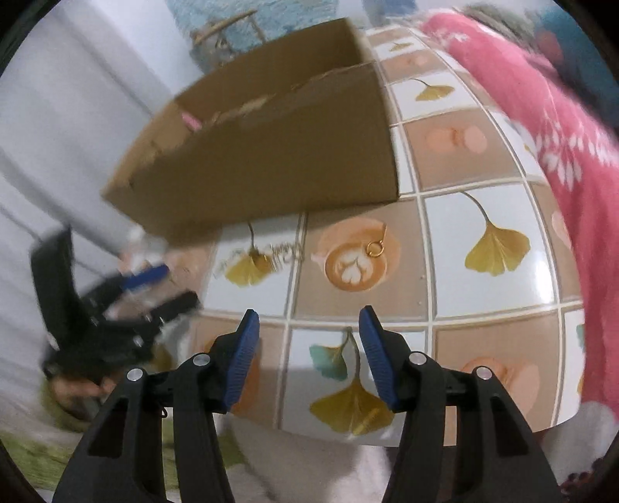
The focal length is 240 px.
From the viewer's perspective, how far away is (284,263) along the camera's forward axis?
0.654ft

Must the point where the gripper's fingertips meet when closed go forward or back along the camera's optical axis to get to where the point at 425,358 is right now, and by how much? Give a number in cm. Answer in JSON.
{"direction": "back", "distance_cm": 5.5}

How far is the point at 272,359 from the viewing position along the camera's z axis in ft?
0.546

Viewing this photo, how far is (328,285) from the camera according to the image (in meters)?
0.177

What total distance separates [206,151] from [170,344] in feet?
0.622

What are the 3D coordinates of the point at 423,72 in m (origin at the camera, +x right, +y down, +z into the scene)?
(0.161, -0.254, 0.225)

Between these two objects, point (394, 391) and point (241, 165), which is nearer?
point (394, 391)

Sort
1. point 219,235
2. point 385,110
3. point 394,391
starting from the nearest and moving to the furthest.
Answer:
point 394,391
point 385,110
point 219,235

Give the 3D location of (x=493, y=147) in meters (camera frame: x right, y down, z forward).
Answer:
(0.166, -0.098, 0.147)

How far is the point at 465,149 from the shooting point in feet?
0.536

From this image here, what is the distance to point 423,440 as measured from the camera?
4.2cm

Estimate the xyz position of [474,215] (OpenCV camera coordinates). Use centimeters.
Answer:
(12.5, -3.1, 14.3)

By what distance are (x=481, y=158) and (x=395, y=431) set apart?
21.9cm

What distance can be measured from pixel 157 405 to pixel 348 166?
174 millimetres

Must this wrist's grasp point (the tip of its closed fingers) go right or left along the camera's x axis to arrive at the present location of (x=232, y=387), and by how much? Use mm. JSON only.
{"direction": "left", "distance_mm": 27}

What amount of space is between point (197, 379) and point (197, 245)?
0.696 ft

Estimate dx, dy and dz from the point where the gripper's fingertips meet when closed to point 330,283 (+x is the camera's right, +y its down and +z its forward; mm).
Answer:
(17, -18, 47)

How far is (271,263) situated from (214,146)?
0.107 meters

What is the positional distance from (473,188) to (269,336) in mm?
200

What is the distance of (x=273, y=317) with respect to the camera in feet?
0.596

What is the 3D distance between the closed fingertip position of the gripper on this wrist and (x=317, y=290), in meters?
0.051

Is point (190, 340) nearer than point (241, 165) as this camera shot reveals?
No

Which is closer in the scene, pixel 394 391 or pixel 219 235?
pixel 394 391

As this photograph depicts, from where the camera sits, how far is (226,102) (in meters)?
0.305

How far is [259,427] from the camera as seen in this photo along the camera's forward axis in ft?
0.477

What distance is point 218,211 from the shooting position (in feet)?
0.742

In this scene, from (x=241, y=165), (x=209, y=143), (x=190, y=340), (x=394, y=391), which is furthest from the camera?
(x=190, y=340)
